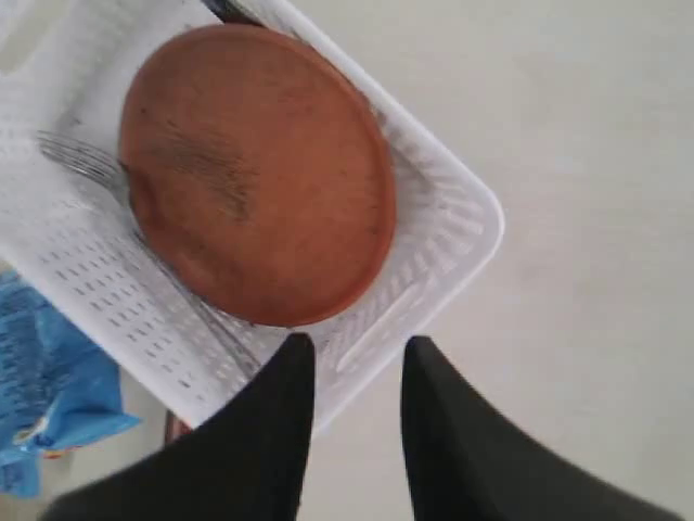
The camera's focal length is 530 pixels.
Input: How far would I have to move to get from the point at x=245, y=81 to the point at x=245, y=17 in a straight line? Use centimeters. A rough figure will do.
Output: Roughly 3 cm
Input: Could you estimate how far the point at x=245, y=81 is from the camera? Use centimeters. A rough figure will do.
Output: Roughly 24 cm
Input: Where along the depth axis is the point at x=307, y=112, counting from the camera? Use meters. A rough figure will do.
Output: Roughly 0.23 m
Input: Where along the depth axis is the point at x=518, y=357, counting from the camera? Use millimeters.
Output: Roughly 291 mm
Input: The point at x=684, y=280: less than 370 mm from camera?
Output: Yes
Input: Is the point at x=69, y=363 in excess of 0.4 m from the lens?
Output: No
